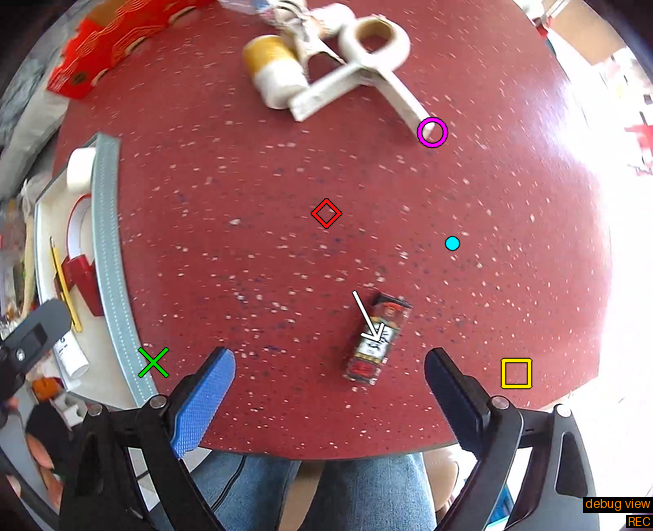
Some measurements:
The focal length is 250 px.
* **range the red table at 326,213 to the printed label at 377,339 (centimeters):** 9.7
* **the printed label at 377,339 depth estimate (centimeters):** 17.7
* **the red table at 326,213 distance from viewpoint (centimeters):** 17.1
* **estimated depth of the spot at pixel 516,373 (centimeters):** 19.7
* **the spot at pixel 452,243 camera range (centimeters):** 18.0
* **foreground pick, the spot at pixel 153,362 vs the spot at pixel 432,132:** spot at pixel 432,132
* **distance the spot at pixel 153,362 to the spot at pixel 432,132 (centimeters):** 33.4
